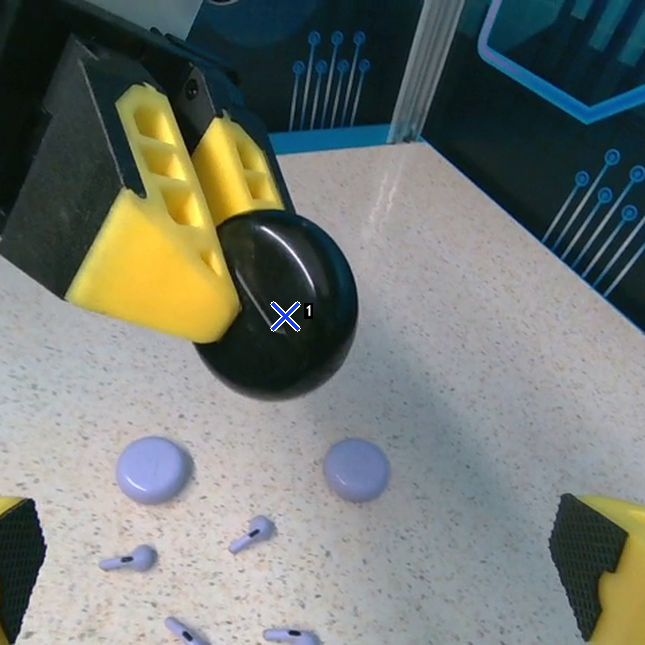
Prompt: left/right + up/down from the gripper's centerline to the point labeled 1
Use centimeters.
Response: left 0 centimeters, up 2 centimeters

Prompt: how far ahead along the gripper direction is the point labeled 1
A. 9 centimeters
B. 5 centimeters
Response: B.

